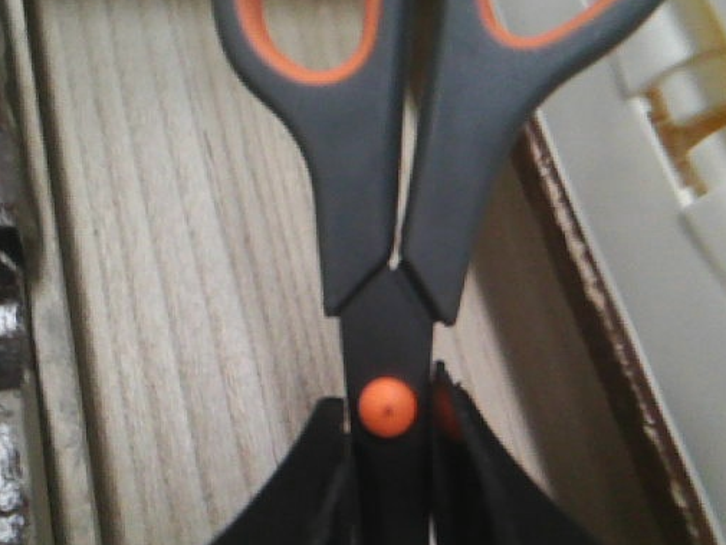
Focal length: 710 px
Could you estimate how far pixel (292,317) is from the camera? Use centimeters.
The depth is 25.2 cm.
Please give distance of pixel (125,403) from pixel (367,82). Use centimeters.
It comes to 16.3 cm.
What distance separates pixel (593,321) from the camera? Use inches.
It's roughly 7.8 in from the lens.
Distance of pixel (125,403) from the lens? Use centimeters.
Pixel (125,403) sits about 22.3 cm away.
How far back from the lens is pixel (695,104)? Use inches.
7.0 in, roughly.
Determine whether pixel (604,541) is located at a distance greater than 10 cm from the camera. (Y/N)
Y
